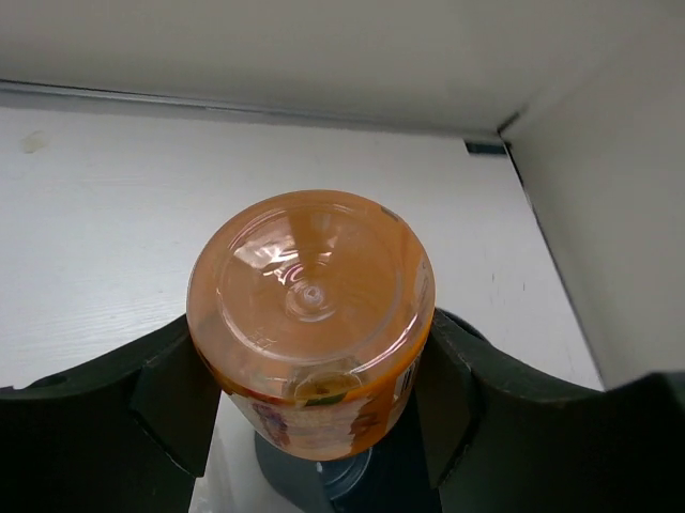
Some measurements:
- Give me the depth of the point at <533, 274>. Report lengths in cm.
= 76.9
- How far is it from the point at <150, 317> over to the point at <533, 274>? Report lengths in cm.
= 64.6
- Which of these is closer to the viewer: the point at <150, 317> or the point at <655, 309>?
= point at <150, 317>
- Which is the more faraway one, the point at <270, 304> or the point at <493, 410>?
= point at <270, 304>
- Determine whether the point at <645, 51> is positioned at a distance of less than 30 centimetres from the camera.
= Nope.
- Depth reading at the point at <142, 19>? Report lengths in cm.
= 50.3
